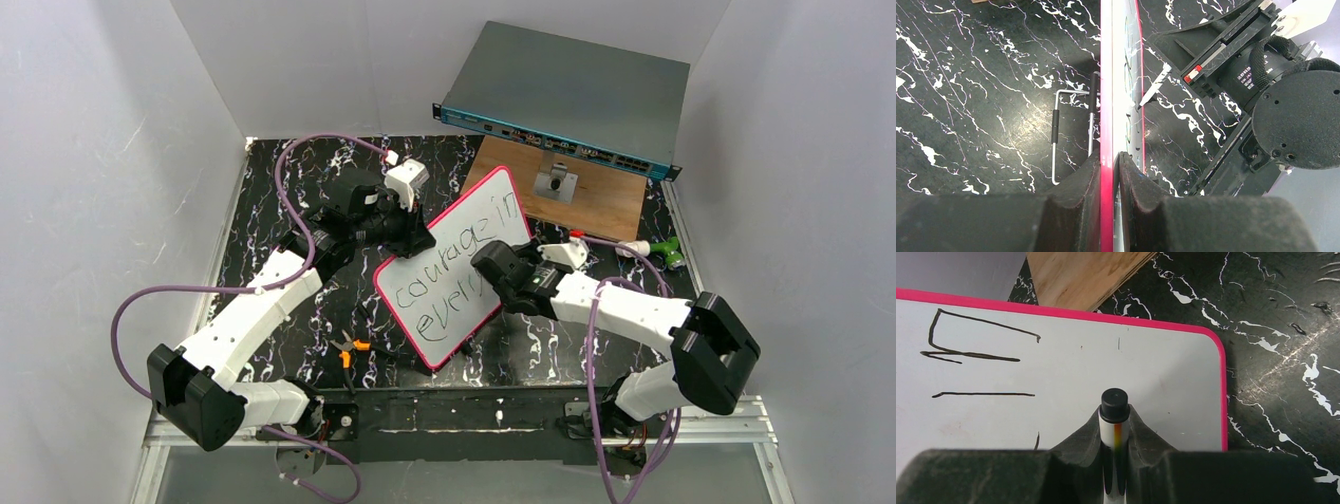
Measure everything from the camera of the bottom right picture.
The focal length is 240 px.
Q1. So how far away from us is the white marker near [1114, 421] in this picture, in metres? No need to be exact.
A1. About 0.09 m from the camera.

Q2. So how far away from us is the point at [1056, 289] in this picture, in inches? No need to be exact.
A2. It's roughly 15 in from the lens.

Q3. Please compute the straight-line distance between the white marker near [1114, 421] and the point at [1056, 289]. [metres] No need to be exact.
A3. About 0.35 m apart.

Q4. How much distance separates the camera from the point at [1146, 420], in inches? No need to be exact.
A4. I'd estimate 7 in.

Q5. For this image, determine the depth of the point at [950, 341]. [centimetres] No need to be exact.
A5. The point at [950, 341] sits about 13 cm away.

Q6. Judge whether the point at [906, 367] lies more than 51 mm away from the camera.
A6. Yes

